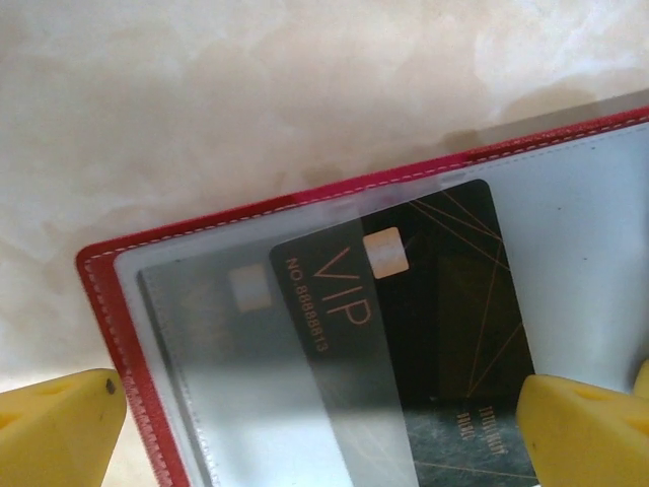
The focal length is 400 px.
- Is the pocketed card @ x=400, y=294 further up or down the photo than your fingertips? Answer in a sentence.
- The pocketed card @ x=400, y=294 is further up in the photo.
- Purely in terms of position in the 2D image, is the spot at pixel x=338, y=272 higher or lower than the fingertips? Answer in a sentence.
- In the 2D image, the spot at pixel x=338, y=272 appears higher than the fingertips.
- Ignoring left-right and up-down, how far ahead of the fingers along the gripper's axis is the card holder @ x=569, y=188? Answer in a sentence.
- Depth-wise, along the approach, the card holder @ x=569, y=188 lies in front of the fingers by 0.025 m.
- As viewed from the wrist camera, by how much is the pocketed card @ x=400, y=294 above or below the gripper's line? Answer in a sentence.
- To bring the jaws onto the pocketed card @ x=400, y=294 vertically in the wrist view, the gripper should travel 0.016 m up.
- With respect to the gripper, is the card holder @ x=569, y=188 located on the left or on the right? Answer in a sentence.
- Aligning the TCP with the card holder @ x=569, y=188 requires a shift to the right.
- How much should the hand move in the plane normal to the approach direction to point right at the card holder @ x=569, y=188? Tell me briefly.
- The gripper should go 0.061 m right and 0.042 m up.
